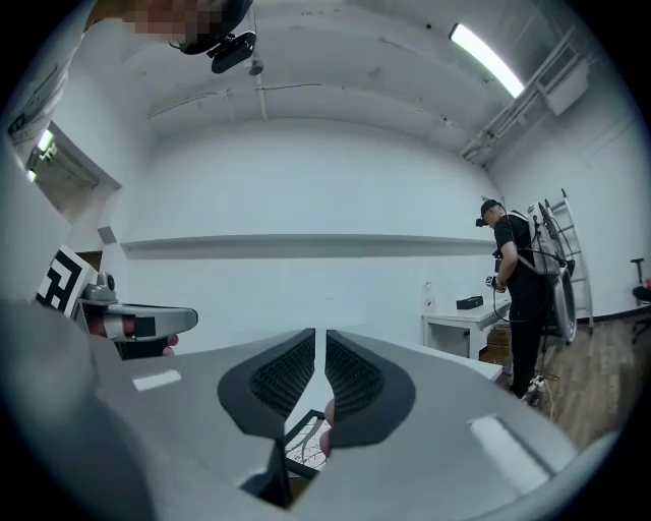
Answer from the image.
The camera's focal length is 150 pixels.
In this photo, of point x=389, y=294 and point x=375, y=125, the one closer to the camera is point x=389, y=294.
The camera is separated from point x=331, y=283 by 1.21 meters.
Point x=203, y=218 appears at a camera distance of 1.12 meters.
Looking through the camera, point x=259, y=219 is about 1.16 meters away.
